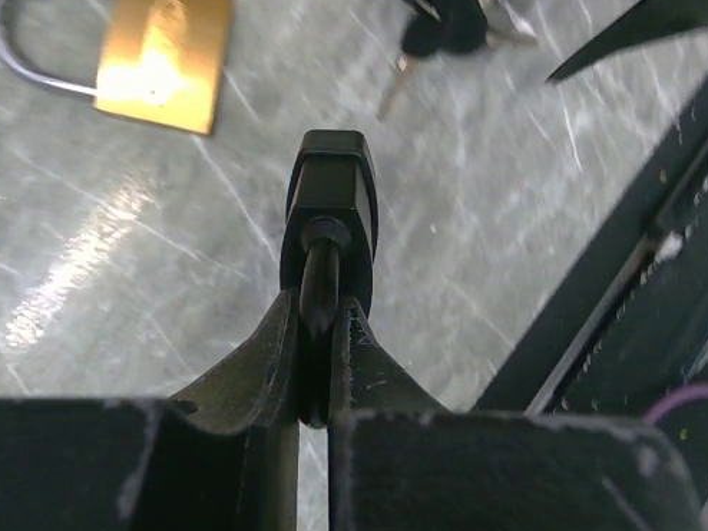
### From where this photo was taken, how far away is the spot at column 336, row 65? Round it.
~28 centimetres

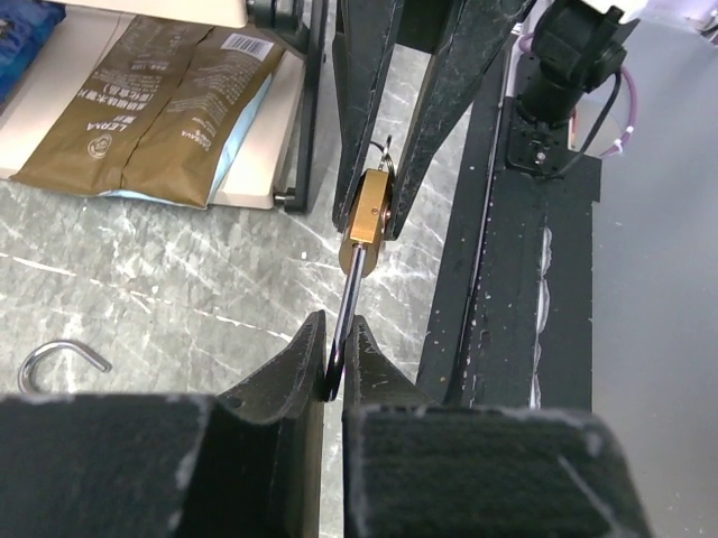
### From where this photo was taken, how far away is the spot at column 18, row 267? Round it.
~41 centimetres

